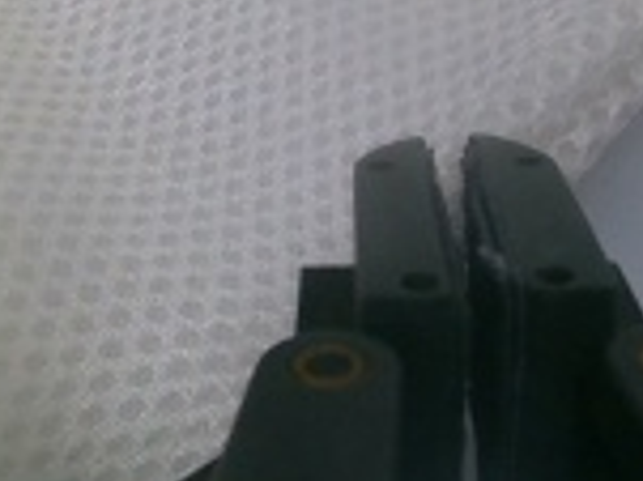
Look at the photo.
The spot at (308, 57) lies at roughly 5.9 inches from the camera.
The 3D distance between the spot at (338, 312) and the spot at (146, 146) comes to 2.6 inches.
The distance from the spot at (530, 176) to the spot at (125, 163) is 2.6 inches.
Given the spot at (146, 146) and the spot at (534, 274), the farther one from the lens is the spot at (146, 146).
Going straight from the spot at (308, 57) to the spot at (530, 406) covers 3.4 inches.
